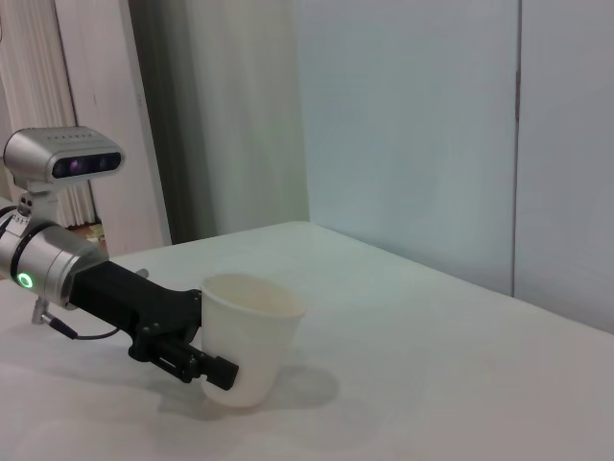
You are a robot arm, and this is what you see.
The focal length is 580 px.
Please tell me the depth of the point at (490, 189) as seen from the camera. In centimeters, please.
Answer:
That's 59.8 cm.
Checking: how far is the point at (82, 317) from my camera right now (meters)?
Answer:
Estimated at 0.646 m.
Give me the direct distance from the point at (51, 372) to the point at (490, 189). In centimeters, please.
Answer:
Approximately 45.5 cm.
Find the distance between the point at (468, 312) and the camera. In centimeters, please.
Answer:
I'd say 57.4 cm.
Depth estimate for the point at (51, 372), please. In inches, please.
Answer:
It's about 20.7 in away.
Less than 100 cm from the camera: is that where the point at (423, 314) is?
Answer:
Yes.
